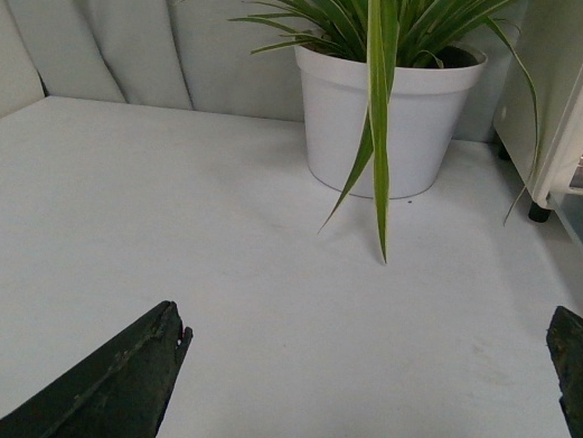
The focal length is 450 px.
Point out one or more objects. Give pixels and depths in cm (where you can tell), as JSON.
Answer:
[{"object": "white table", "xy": [184, 241], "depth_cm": 36.5}, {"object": "white potted plant", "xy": [392, 118]}]

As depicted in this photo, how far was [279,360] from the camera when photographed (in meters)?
0.263

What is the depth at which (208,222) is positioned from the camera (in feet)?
1.273

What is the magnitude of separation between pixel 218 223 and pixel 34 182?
0.197 meters

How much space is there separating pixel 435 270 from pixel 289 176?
190 mm

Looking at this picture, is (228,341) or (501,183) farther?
(501,183)

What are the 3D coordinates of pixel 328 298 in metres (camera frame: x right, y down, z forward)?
(0.026, 0.055, 0.309)

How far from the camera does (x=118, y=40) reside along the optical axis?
57.0 cm

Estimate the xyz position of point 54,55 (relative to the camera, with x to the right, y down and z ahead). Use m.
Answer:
(-0.304, -0.210, 0.596)

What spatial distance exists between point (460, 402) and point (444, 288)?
3.91 inches

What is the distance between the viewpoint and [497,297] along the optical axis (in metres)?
0.316

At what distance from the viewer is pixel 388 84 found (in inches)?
11.91

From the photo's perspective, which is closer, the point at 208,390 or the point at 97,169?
the point at 208,390

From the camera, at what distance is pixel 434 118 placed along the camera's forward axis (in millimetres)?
380

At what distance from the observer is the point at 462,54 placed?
0.426 m

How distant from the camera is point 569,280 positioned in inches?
13.18

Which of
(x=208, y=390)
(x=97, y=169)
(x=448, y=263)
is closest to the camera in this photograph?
(x=208, y=390)

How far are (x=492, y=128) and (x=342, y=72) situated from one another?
0.273 meters
